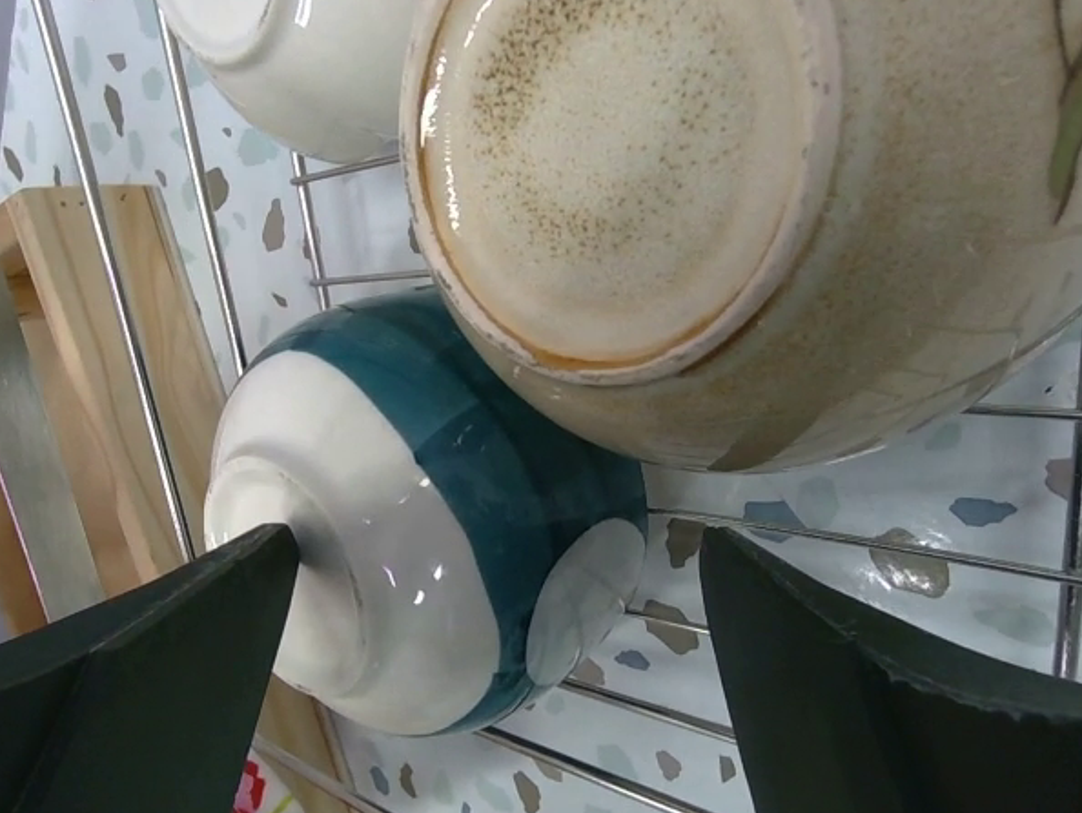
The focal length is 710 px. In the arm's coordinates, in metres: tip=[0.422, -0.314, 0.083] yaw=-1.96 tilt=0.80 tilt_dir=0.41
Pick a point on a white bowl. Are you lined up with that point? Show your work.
White bowl: at (303, 50)
Spot straight below the gripper: (496, 536)
Error right in the image: about -0.052 m
Error up in the image: about 0.097 m
Image right, in the arm's axes = (cos(yaw), sin(yaw)) = (cos(-1.96), sin(-1.96)) = (-0.379, -0.925)
Image up, in the arm's axes = (-sin(yaw), cos(yaw)) = (0.925, -0.379)
Move = error right * image right + error up * image up = -0.052 * (-0.379, -0.925) + 0.097 * (0.925, -0.379) = (0.109, 0.011) m
New position = tip + move = (0.422, -0.314) + (0.109, 0.011) = (0.531, -0.303) m
Length of the move = sqrt(0.109^2 + 0.011^2) = 0.110 m
Lined up (within 0.02 m)? 0.110 >= 0.02, so no
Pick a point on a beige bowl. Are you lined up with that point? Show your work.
Beige bowl: at (749, 223)
Spot straight below the gripper: (496, 536)
Error right in the image: about 0.057 m
Error up in the image: about 0.067 m
Image right, in the arm's axes = (cos(yaw), sin(yaw)) = (cos(-1.96), sin(-1.96)) = (-0.379, -0.925)
Image up, in the arm's axes = (-sin(yaw), cos(yaw)) = (0.925, -0.379)
Move = error right * image right + error up * image up = 0.057 * (-0.379, -0.925) + 0.067 * (0.925, -0.379) = (0.040, -0.078) m
New position = tip + move = (0.422, -0.314) + (0.040, -0.078) = (0.462, -0.392) m
Length of the move = sqrt(0.040^2 + (-0.078)^2) = 0.088 m
Lined up (within 0.02 m)? 0.088 >= 0.02, so no
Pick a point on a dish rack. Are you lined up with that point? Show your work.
Dish rack: at (57, 582)
Spot straight below the gripper: (496, 536)
Error right in the image: about -0.105 m
Error up in the image: about -0.026 m
Image right, in the arm's axes = (cos(yaw), sin(yaw)) = (cos(-1.96), sin(-1.96)) = (-0.379, -0.925)
Image up, in the arm's axes = (-sin(yaw), cos(yaw)) = (0.925, -0.379)
Move = error right * image right + error up * image up = -0.105 * (-0.379, -0.925) + (-0.026) * (0.925, -0.379) = (0.016, 0.107) m
New position = tip + move = (0.422, -0.314) + (0.016, 0.107) = (0.438, -0.207) m
Length of the move = sqrt(0.016^2 + 0.107^2) = 0.108 m
Lined up (within 0.02 m)? 0.108 >= 0.02, so no
